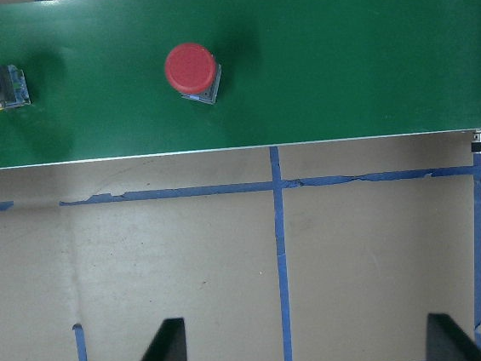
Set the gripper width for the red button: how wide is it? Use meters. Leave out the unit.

0.039

